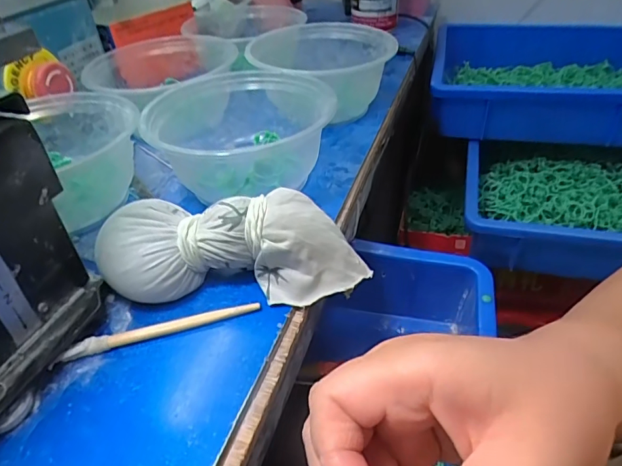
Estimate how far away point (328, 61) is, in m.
0.406
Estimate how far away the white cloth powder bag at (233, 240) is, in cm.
26.1
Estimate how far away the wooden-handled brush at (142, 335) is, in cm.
24.2
